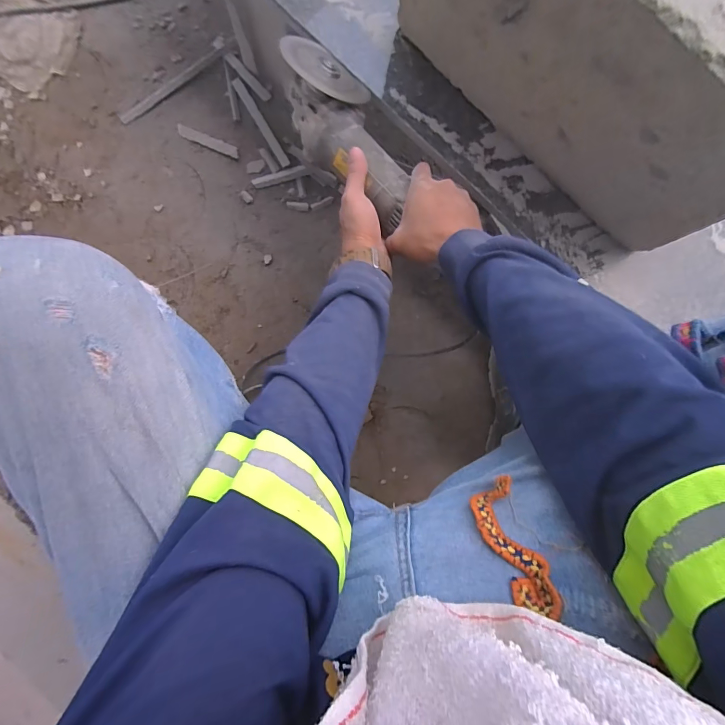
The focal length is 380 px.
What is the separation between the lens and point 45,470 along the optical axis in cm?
19.9

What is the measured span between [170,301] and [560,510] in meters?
0.675

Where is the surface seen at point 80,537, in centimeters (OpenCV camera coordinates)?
(-15.5, 9.6, 20.9)

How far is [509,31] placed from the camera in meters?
0.346

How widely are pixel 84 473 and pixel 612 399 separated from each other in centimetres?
30.2

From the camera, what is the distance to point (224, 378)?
1.060 ft

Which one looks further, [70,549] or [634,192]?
[634,192]

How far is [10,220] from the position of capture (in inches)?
26.72

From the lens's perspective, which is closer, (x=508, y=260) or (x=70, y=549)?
(x=70, y=549)

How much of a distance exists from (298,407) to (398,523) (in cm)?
12.2

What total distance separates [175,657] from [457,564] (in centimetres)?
18.3

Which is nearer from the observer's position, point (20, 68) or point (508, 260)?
point (508, 260)

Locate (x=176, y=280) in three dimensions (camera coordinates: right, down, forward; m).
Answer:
(-0.334, -0.148, 0.683)

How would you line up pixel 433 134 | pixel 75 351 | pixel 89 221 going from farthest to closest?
1. pixel 89 221
2. pixel 433 134
3. pixel 75 351

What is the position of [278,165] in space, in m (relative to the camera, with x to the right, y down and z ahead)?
(-0.154, -0.360, 0.693)

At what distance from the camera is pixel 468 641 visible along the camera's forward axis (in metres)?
0.154

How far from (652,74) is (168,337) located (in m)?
0.407

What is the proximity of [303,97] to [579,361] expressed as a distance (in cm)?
40.5

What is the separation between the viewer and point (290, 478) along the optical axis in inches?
9.42

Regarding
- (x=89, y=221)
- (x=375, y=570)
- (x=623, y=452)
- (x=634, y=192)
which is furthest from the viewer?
(x=89, y=221)

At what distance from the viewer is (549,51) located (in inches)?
13.28

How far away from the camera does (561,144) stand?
40.1 cm

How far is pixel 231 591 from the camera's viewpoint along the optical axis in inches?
7.41
